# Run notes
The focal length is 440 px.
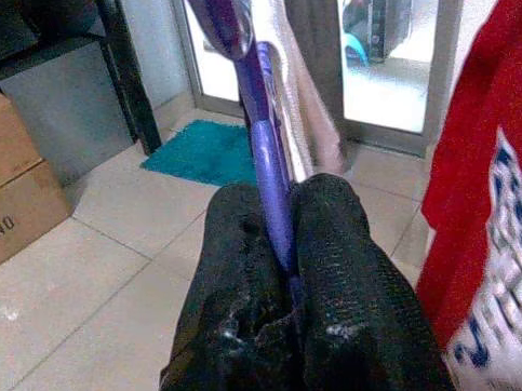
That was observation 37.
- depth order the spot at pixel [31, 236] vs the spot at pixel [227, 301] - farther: the spot at pixel [31, 236]
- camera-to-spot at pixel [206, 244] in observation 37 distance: 79 mm
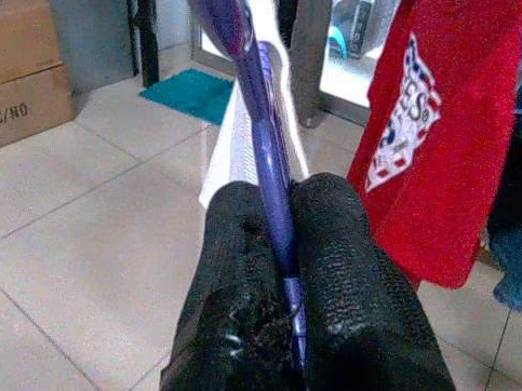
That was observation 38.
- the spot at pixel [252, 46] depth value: 67 mm
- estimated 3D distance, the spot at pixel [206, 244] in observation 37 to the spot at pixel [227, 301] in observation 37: 17 mm
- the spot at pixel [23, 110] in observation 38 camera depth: 1349 mm
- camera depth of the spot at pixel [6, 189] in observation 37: 1157 mm
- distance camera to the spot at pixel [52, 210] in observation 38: 1167 mm
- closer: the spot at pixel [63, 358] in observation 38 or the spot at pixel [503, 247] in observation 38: the spot at pixel [503, 247] in observation 38
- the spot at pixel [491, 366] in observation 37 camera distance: 326 mm
